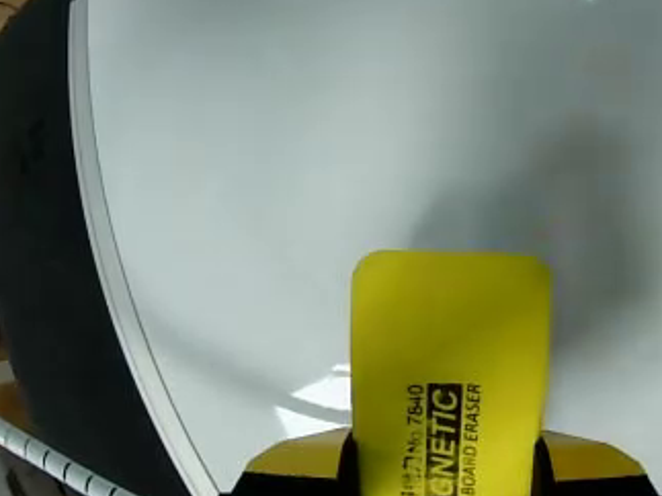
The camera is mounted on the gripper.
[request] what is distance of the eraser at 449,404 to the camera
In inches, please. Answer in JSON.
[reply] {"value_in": 3.8}
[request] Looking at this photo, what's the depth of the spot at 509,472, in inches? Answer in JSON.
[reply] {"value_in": 3.6}
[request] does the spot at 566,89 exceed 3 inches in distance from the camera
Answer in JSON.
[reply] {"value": true}
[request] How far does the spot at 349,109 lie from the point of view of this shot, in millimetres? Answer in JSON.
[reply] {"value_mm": 168}
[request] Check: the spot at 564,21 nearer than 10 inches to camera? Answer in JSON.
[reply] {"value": true}
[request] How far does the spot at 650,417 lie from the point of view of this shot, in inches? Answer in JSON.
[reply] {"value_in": 5.2}
